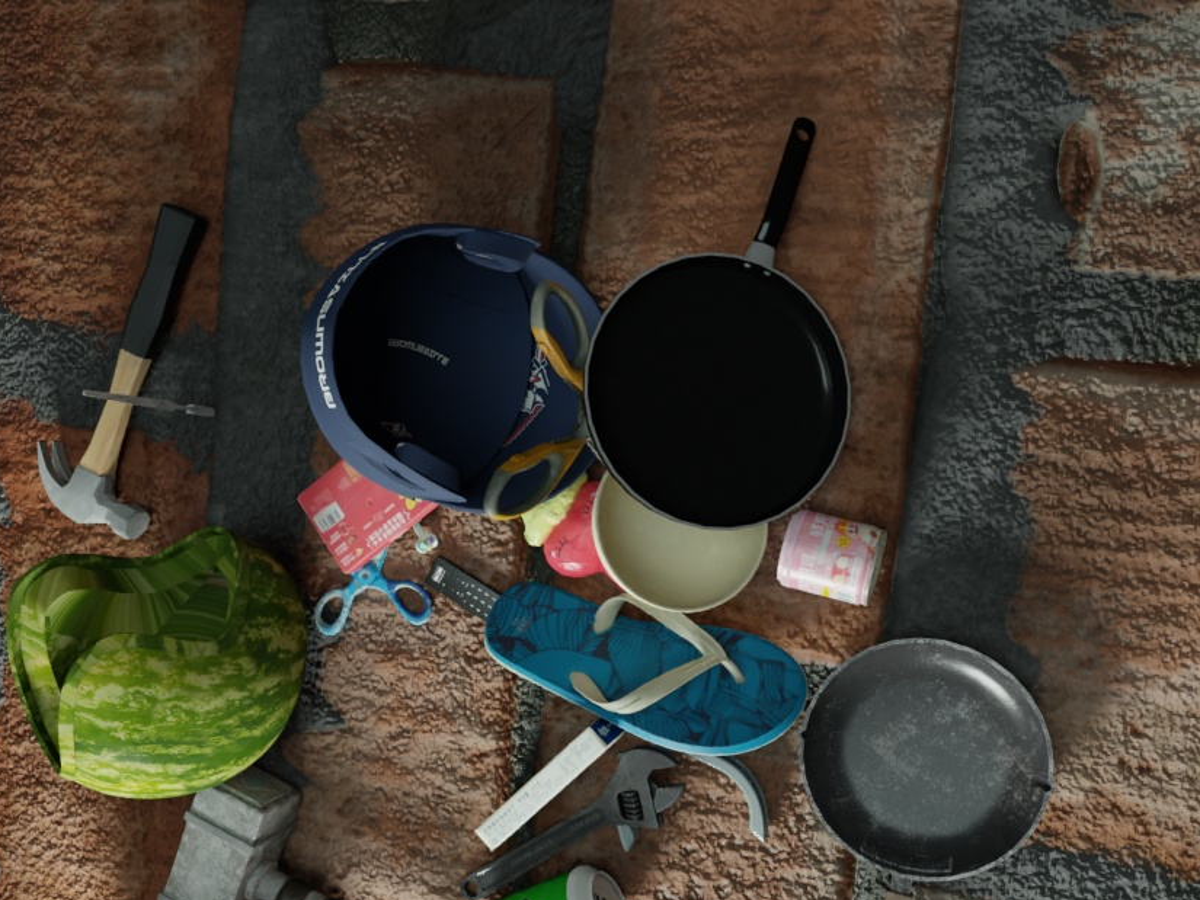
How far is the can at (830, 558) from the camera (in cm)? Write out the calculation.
Endpoints: (782, 544), (878, 569)
Actual span ~ 8.3 cm
Apparent span = sqrt((878 - 782)**2 + (569 - 544)**2) = 99 px
Focal length ~ 1330 px
Distance from the camera = focal length * actual span / apparent span = 1330 * 8.3 / 99 = 111.5 cm
